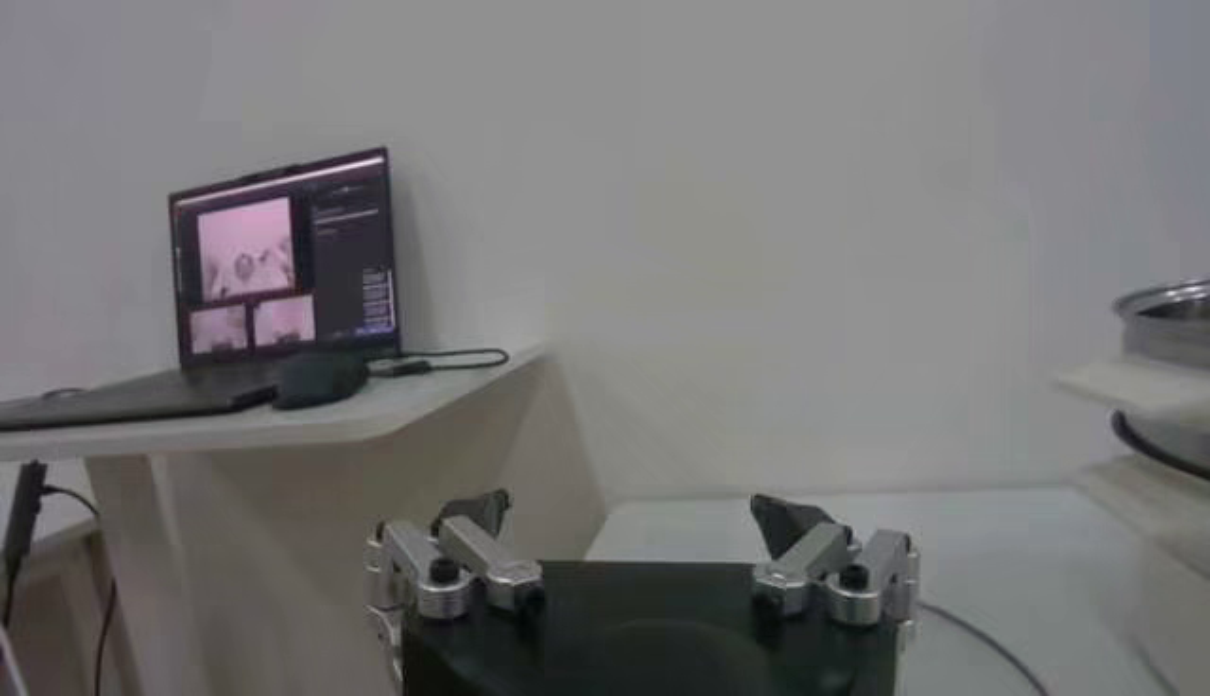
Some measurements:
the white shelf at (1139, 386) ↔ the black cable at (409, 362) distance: 556 mm
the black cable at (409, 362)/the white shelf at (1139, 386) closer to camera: the white shelf
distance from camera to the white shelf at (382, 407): 473 mm
